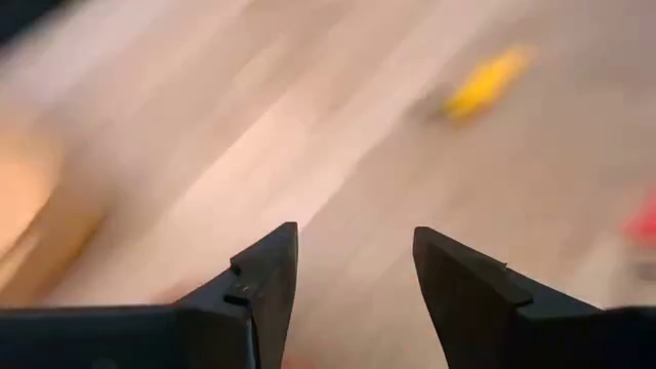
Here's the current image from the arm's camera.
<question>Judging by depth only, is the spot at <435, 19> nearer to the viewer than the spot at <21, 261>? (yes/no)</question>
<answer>No.</answer>
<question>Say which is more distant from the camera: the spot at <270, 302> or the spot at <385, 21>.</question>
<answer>I'd go with the spot at <385, 21>.</answer>
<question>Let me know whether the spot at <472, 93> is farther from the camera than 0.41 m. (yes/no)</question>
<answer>No.</answer>
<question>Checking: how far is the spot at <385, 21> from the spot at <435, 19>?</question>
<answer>Best guess: 0.056 m.</answer>
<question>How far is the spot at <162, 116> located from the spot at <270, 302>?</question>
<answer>It's about 0.270 m.</answer>
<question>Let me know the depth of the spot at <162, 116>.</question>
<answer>It's roughly 0.289 m from the lens.</answer>
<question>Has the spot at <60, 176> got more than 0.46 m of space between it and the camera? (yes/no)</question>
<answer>No.</answer>
